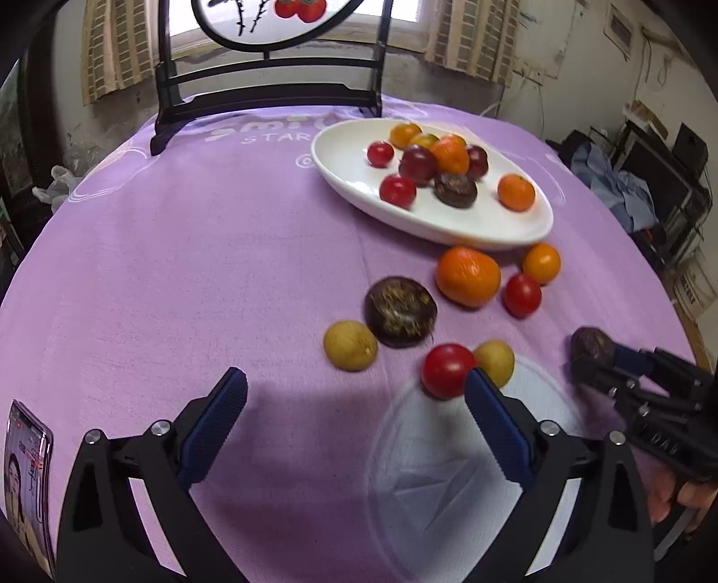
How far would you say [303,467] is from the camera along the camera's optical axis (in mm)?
110

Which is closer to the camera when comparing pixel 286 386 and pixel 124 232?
pixel 286 386

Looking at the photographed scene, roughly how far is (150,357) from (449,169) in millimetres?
298

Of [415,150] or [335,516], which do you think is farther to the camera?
[415,150]

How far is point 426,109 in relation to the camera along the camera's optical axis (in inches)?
17.22

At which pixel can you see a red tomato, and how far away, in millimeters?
(446,369), 125 millimeters

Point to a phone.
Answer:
(24, 475)

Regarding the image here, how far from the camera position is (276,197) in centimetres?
22.6

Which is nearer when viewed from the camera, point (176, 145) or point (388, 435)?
point (388, 435)

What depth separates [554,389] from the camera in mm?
144

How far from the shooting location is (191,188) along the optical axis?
22.8cm

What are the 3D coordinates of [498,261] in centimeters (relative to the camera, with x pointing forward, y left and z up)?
(20.9, -12.1, 2.8)

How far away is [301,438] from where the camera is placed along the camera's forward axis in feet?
0.391

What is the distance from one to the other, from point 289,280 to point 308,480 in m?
0.119

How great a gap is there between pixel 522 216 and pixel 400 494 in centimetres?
27.6

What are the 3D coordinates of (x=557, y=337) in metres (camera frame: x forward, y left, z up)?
(0.169, -0.156, -0.033)

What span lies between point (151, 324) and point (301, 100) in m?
0.387

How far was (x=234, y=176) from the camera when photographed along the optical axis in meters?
0.243

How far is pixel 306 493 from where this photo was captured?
103 mm
